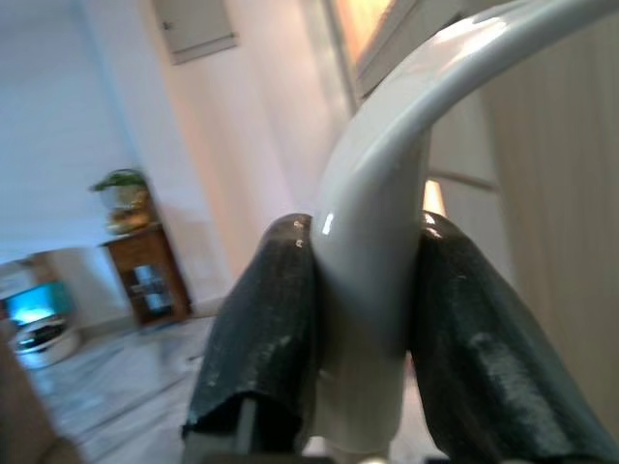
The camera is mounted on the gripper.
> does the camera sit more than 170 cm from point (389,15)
No.
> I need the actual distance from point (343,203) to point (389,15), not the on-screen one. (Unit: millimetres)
1245
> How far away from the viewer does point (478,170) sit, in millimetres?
830
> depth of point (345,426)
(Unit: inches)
3.6
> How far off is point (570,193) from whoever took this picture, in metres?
0.722
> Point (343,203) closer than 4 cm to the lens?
No.
